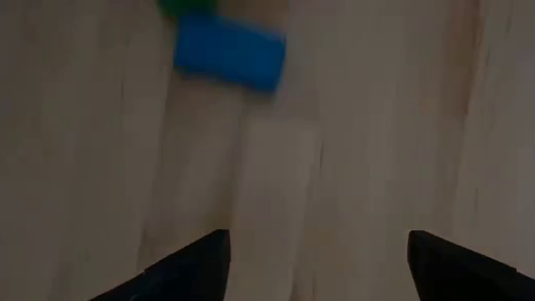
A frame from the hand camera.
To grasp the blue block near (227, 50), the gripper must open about 32 mm.
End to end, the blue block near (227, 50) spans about 60 mm.
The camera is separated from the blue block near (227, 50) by 186 mm.
